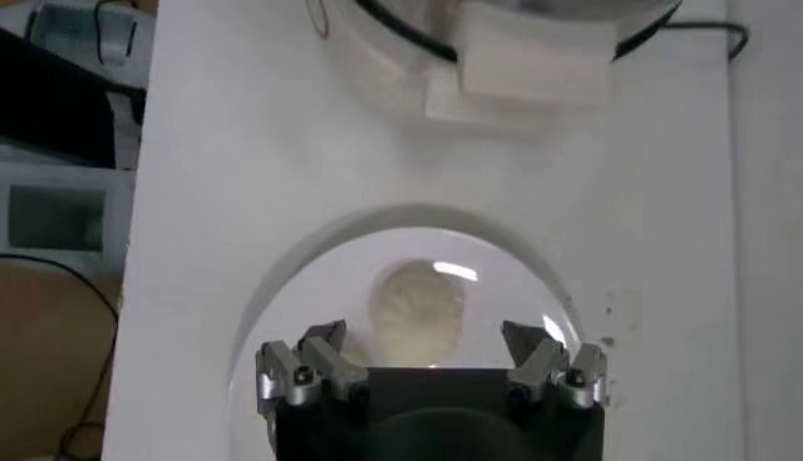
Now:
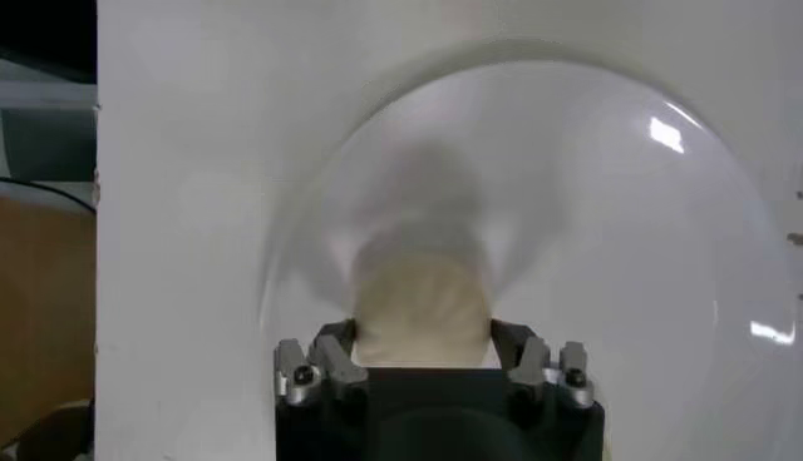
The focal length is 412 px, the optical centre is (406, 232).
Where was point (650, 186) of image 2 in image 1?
[503, 301]
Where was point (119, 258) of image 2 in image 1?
[132, 346]
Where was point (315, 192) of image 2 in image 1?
[273, 306]
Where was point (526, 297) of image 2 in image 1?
hidden
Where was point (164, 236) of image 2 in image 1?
[165, 330]
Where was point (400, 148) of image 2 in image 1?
[332, 277]
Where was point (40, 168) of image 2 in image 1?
[37, 237]
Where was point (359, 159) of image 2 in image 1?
[303, 284]
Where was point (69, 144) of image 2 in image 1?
[67, 217]
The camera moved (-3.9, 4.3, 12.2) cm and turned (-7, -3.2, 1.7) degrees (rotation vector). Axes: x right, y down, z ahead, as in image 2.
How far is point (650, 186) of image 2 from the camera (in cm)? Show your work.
In image 1: (503, 301)
Lens distortion: small
With the camera's turn undone = (503, 301) rotated by (7, 3.2, -1.7) degrees = (528, 247)
Parallax in x = 528 - 650 = -122 px
Pixels from centre = 528 - 406 = 122 px
Depth = (focal length * move right - pixels from centre * move ahead) / parallax = (412 * (-3.9) - 122 * 12.2) / (-122) = (-1606.8 - 1488.4) / (-122) = -3095.2 / (-122) = 25.4 cm
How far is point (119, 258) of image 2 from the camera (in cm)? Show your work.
In image 1: (132, 346)
Lens distortion: small
With the camera's turn undone = (132, 346) rotated by (7, 3.2, -1.7) degrees = (173, 298)
Parallax in x = 173 - 119 = 54 px
Pixels from centre = 173 - 406 = -233 px
Depth = (focal length * move right - pixels from centre * move ahead) / parallax = (412 * (-3.9) - (-233) * 12.2) / 54 = (-1606.8 - (-2842.6)) / 54 = 1235.8 / 54 = 22.9 cm
